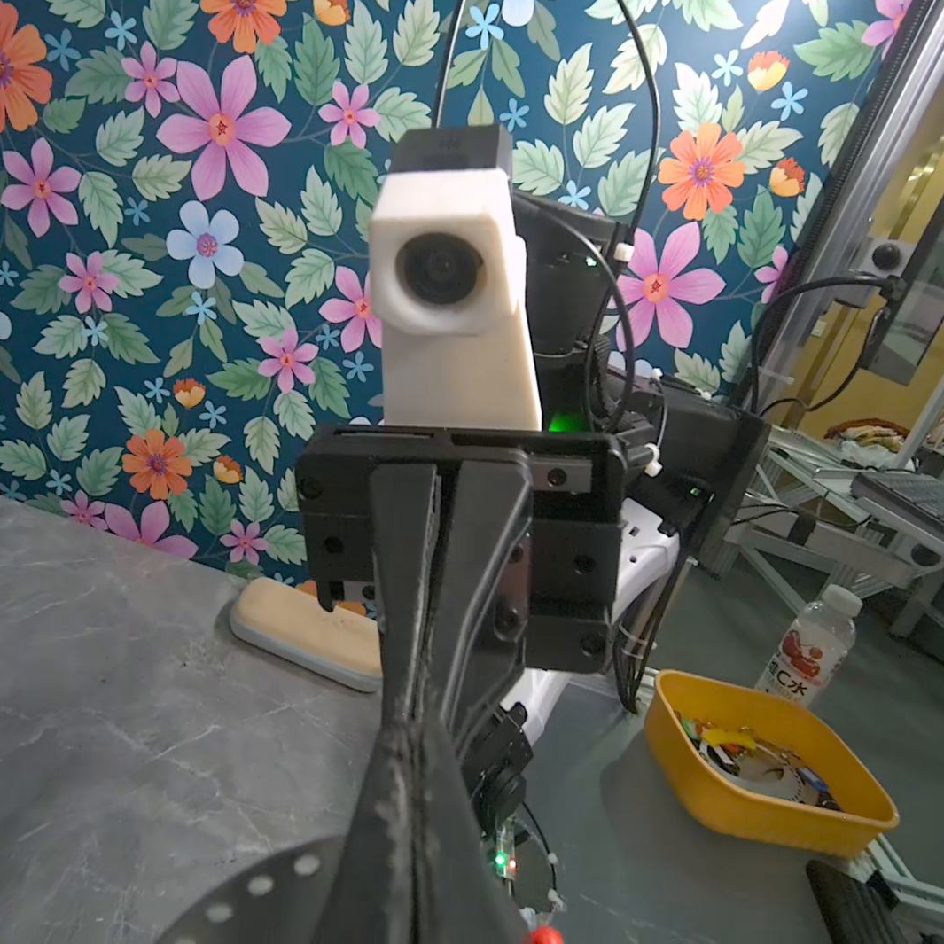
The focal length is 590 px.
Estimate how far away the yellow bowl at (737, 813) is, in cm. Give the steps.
Actual span ≈ 25.6 cm
Edges: (648, 739), (891, 799)
Apparent span = √((891 - 648)² + (799 - 739)²) = 250 px
Depth = focal length × actual span / apparent span = 590 × 25.6 / 250 = 60.4 cm
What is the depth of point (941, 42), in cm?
55.7
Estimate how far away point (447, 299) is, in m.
0.15
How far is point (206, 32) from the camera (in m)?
0.62
